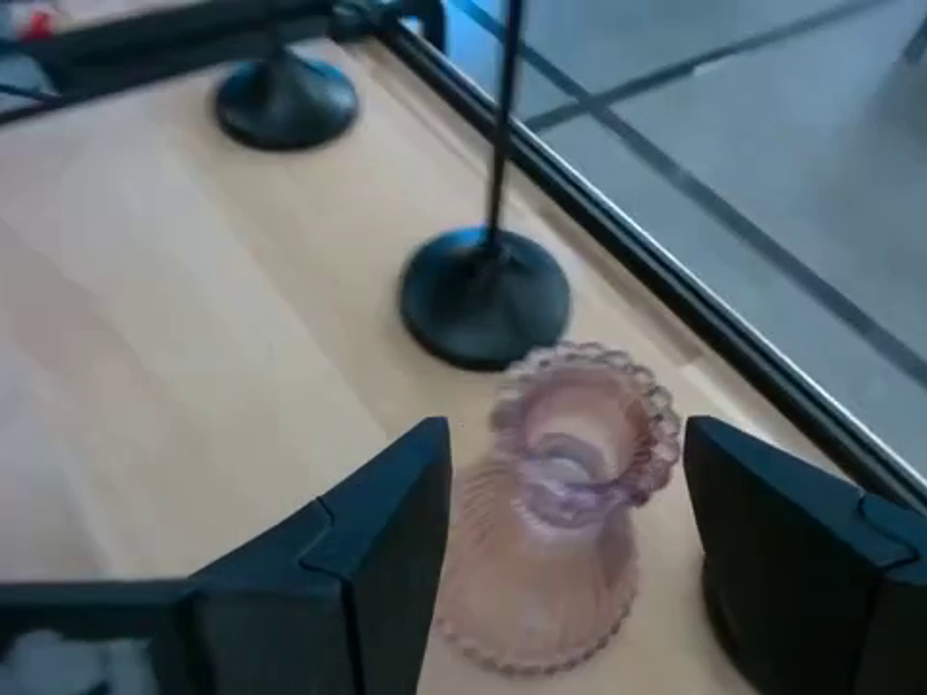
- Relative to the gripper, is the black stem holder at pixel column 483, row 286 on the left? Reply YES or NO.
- YES
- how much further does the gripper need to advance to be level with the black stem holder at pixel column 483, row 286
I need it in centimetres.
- about 13.1 centimetres
